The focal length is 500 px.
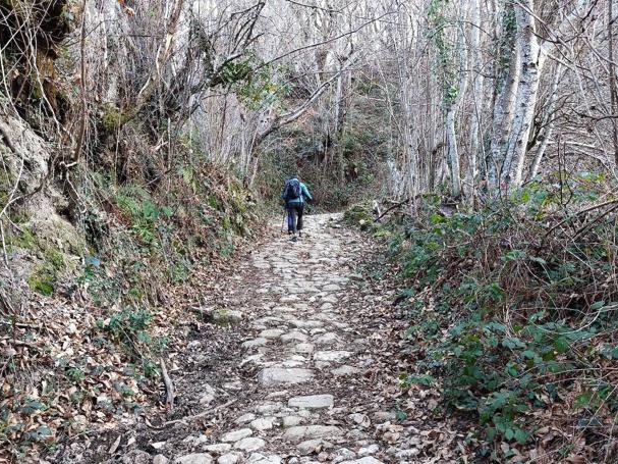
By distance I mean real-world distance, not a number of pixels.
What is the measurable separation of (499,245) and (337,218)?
37.0 ft

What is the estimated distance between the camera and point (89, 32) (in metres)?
5.38

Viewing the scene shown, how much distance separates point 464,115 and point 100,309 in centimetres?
765

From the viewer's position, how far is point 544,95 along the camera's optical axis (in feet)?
29.0

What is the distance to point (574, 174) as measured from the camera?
567cm

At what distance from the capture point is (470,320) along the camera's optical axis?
4.35 m

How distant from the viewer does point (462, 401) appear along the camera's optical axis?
3.70 metres

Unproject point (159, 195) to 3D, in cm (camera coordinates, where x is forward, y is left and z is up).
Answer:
(807, 243, 59)

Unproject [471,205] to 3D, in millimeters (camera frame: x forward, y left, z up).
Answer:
(7265, -2356, 383)

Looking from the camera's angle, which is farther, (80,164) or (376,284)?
(376,284)

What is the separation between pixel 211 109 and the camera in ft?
39.8

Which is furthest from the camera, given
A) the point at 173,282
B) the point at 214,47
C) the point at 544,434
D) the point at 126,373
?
the point at 214,47

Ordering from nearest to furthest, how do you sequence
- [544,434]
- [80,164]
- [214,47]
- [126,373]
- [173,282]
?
[544,434]
[126,373]
[80,164]
[173,282]
[214,47]

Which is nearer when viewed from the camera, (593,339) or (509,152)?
(593,339)

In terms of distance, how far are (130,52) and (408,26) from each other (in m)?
5.49

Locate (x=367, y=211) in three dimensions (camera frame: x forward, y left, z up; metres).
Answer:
(15.01, -1.74, 0.61)

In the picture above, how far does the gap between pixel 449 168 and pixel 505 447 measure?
23.0 ft

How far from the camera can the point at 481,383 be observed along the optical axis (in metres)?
3.61

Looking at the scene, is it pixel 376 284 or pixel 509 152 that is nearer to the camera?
pixel 509 152

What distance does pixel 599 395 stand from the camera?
114 inches

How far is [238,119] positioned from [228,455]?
11041 millimetres

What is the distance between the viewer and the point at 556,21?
7940 mm

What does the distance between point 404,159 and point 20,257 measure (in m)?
7.77
